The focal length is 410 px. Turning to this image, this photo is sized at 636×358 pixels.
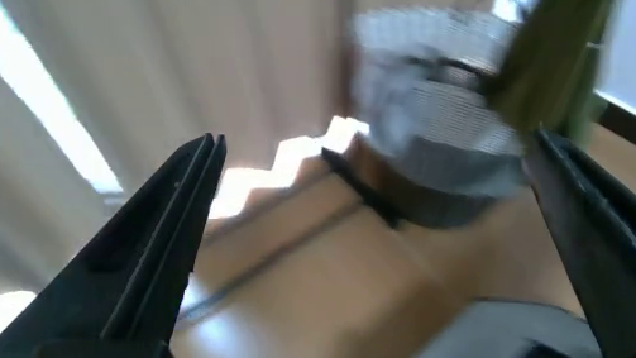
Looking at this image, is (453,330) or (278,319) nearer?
(453,330)

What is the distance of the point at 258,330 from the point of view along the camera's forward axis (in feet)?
3.215

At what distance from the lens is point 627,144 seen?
4.094ft

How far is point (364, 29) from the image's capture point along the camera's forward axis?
98.2 centimetres

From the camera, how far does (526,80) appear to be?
67.4cm

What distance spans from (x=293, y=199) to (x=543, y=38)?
2.540 ft

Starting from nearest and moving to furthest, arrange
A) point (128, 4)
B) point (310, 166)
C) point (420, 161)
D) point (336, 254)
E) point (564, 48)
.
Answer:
point (564, 48) → point (128, 4) → point (420, 161) → point (336, 254) → point (310, 166)

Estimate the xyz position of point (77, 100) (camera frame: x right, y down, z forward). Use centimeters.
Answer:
(-45.5, -15.0, 80.8)

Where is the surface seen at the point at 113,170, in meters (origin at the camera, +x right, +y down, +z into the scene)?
(-0.452, -0.021, 0.946)

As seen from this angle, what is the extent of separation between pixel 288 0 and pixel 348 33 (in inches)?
8.66

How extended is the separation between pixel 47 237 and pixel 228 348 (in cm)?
49.1

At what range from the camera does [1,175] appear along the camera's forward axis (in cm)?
85.7

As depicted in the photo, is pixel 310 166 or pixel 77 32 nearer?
pixel 77 32

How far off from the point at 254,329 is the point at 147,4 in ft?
2.376

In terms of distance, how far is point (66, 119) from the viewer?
819mm

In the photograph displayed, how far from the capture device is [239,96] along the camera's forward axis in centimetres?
102.8

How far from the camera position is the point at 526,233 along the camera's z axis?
1073 mm

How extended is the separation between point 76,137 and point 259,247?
0.499 metres

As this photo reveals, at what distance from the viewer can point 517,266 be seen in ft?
3.351

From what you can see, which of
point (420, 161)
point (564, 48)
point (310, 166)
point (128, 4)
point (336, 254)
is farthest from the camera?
point (310, 166)

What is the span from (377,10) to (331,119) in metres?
0.345

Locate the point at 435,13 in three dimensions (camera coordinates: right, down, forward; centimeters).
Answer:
(29.0, -40.9, 98.8)

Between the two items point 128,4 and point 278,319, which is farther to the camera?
point 278,319
